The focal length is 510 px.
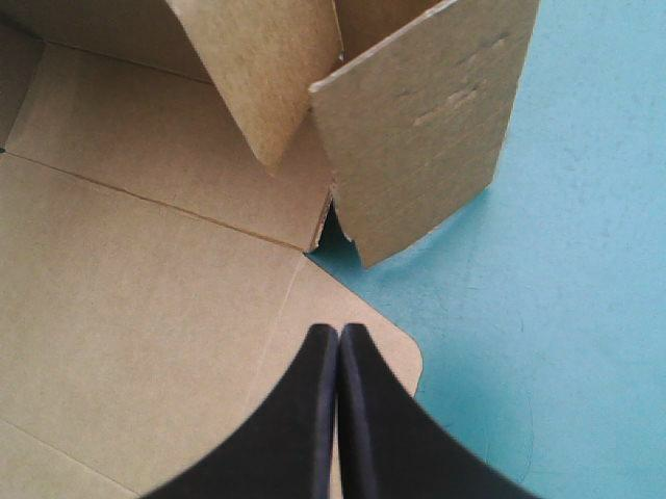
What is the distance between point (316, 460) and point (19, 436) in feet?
1.248

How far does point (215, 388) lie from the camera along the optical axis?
1.099 feet

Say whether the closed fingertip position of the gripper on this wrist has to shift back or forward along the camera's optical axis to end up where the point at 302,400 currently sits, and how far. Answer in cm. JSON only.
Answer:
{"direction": "back", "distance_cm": 3.8}

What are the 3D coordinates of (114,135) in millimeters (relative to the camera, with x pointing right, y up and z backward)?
(-168, 70, -402)

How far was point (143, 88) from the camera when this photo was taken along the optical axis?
407 millimetres

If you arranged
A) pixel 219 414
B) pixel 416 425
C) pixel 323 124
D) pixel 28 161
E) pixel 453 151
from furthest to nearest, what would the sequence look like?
pixel 28 161
pixel 219 414
pixel 453 151
pixel 323 124
pixel 416 425

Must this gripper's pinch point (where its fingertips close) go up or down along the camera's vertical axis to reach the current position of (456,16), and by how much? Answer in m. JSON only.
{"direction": "up", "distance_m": 0.104}

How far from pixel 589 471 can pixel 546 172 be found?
0.176 metres

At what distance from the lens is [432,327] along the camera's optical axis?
1.053 feet

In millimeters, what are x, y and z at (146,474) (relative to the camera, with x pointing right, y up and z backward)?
(-117, -158, -329)

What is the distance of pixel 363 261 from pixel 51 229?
0.245 meters

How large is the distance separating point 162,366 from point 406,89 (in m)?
0.252

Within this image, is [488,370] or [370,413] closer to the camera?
[370,413]

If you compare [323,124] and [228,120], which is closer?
[323,124]

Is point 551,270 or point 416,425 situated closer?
point 416,425

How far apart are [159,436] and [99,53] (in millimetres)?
300

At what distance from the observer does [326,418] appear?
8.1cm

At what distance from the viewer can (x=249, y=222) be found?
0.359 metres

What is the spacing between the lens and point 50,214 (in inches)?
15.60

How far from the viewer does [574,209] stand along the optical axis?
12.68 inches

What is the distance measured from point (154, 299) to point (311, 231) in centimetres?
12.0

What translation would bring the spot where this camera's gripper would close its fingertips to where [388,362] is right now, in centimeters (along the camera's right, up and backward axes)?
(3.4, -5.3, -19.8)

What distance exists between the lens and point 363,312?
33.0 cm

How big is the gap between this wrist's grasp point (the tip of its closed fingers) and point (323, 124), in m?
0.094

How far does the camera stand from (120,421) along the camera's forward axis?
1.123 ft

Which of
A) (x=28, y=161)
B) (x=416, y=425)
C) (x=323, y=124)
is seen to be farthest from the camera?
(x=28, y=161)

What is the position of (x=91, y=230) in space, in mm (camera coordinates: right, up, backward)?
(-179, -4, -384)
